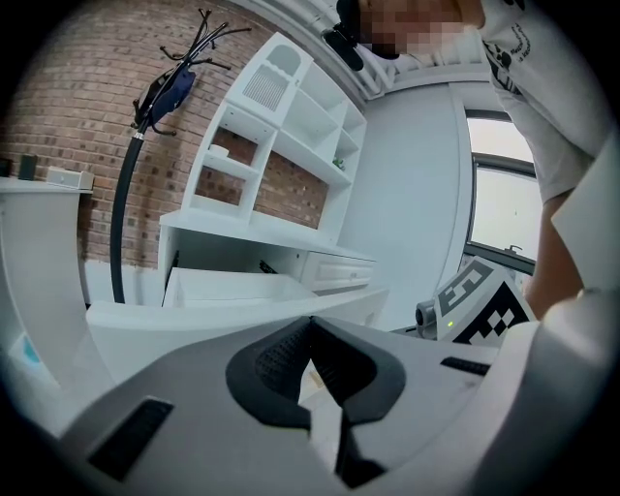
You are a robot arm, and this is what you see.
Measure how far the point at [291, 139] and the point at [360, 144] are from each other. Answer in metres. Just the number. 0.718
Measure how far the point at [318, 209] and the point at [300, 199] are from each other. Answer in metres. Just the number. 0.227
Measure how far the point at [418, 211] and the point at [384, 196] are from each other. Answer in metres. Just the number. 0.343
